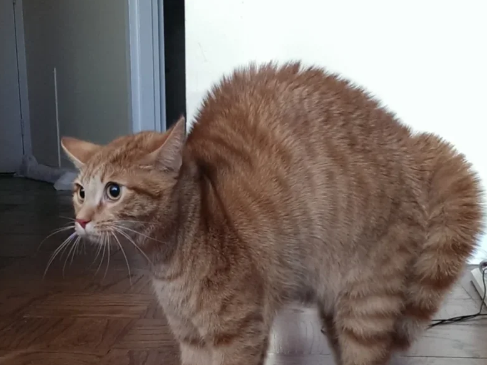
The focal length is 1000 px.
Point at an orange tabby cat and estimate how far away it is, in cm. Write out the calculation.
Location: (283, 239)
Endpoints: (158, 294), (466, 162)
Size in the image = sqrt((466 - 158)^2 + (294 - 162)^2) = 335 px
Real size: about 31.0 cm
Distance = focal length * real size / size in the image = 1000 * 31.0 / 335 = 92.5 cm
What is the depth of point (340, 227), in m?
0.932
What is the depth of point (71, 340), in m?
1.213
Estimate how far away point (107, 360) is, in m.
1.145
